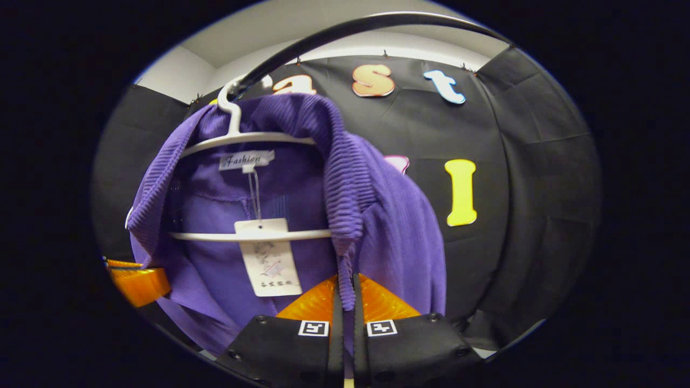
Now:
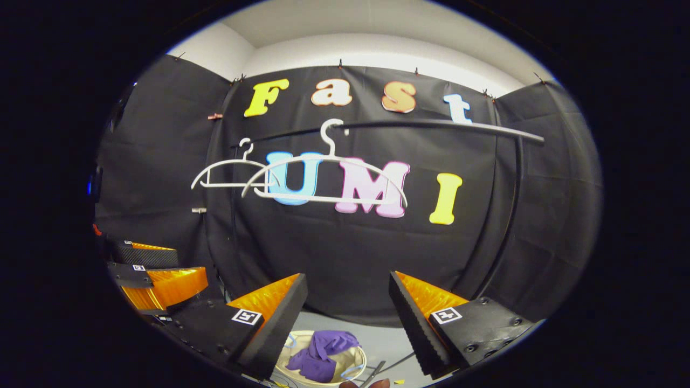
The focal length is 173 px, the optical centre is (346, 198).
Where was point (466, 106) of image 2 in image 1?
[451, 81]
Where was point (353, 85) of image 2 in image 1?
[315, 78]
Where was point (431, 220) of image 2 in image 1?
[450, 223]
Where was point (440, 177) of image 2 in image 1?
[448, 165]
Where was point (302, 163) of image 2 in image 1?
hidden
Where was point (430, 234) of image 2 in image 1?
[454, 241]
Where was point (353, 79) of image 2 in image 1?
[314, 72]
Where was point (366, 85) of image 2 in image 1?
[331, 76]
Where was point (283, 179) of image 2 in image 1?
hidden
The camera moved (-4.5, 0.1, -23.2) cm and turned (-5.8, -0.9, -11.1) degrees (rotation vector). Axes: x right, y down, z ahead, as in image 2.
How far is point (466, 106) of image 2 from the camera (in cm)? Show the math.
Same point in image 1: (451, 81)
Lens distortion: too large to triangulate
Estimated depth: about 75.1 cm
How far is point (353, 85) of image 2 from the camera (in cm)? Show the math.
Same point in image 1: (315, 78)
Lens distortion: too large to triangulate
Estimated depth: about 80.1 cm
